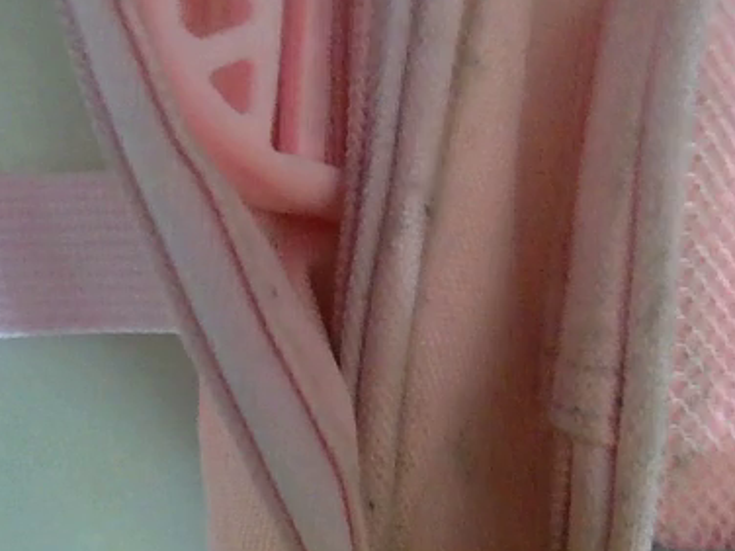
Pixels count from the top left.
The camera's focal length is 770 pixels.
The student bag near column 513, row 249 has a depth from the camera of 0.100m.
Taking depth into account, the point at column 331, row 508 and the student bag near column 513, row 249 are 0.045m apart.
From the viewpoint of this photo, the point at column 6, row 210 is 0.116m away.
